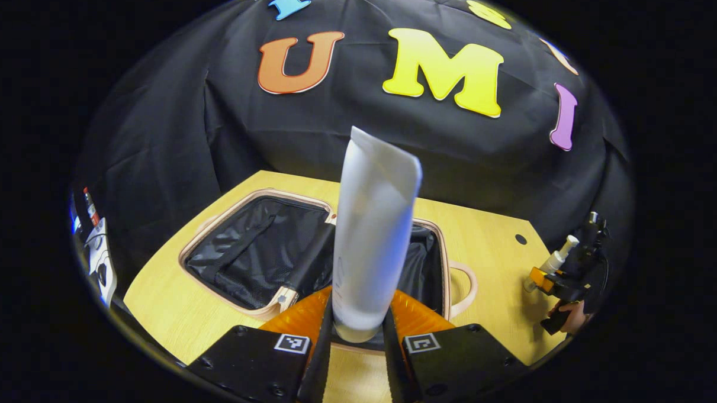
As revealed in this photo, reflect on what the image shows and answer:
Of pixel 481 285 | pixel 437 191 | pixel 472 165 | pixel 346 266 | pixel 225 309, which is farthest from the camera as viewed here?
pixel 437 191

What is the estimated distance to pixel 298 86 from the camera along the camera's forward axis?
455 mm

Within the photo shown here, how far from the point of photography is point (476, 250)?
0.387m

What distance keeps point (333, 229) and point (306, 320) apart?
0.808 feet

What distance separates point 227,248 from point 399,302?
1.003ft

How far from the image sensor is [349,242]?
0.083m

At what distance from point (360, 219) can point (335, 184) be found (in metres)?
0.552

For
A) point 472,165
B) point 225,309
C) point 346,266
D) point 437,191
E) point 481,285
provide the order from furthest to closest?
point 437,191
point 472,165
point 481,285
point 225,309
point 346,266

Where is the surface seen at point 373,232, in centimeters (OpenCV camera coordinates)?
(0.6, 1.4, 7.5)

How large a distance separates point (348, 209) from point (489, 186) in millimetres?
598

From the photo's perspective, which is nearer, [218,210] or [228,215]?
[228,215]

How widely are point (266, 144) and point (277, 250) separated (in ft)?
1.565

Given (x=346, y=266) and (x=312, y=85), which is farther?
(x=312, y=85)

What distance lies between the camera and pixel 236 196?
0.485 m

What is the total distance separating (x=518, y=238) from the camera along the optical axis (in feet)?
1.412

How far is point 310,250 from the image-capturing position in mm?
283

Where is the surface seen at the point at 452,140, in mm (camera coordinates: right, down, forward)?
(259, -195, 451)

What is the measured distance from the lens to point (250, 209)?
1.210 ft

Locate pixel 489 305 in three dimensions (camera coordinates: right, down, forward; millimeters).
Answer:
(257, 230, 246)

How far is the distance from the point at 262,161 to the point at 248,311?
0.605m

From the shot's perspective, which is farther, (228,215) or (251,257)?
(228,215)

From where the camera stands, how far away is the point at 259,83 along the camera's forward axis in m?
0.457

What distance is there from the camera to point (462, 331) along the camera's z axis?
2.33 inches
